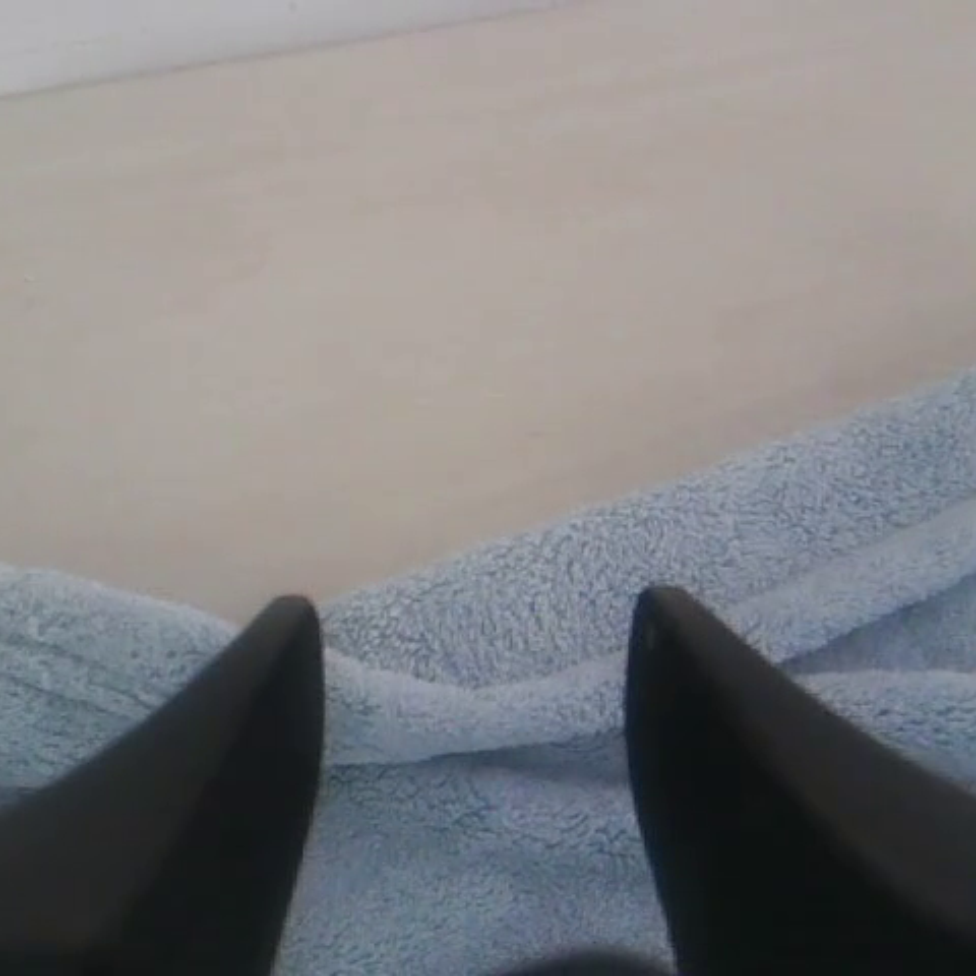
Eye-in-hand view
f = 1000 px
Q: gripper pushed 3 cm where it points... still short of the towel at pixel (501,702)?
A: Yep
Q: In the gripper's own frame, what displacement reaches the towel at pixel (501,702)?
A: 0.4 cm to the right, 5.7 cm down, 8.2 cm forward
